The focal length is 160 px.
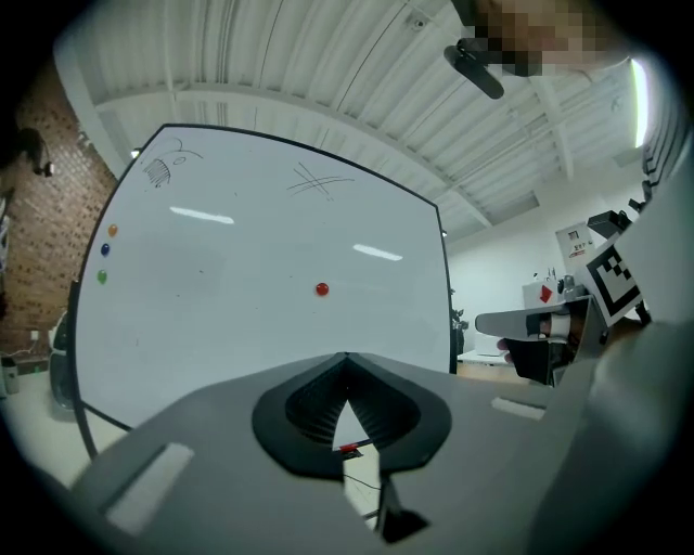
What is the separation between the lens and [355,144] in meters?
1.549

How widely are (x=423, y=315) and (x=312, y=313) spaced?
1.228 feet

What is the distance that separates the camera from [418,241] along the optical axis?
0.589 metres

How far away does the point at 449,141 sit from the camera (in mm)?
1340

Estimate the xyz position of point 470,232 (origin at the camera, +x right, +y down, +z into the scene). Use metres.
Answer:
(2.657, -0.938, 3.001)

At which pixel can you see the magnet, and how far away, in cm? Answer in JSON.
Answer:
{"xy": [322, 288], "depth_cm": 39.1}

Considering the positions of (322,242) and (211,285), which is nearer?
(211,285)

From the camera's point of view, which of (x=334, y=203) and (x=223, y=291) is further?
(x=334, y=203)

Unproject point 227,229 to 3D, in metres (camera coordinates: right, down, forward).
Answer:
(-0.275, -0.107, 0.319)

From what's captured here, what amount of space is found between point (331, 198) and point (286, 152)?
21.7 cm

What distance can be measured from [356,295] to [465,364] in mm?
1655

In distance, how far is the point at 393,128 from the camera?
1.322m

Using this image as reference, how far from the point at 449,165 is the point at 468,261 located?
7.167 feet

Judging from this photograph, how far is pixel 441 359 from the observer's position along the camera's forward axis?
0.522 metres

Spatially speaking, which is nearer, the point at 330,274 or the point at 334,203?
the point at 330,274

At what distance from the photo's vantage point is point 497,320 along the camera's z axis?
0.432ft

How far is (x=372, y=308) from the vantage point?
43.9 cm

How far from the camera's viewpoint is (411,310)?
49.9 centimetres
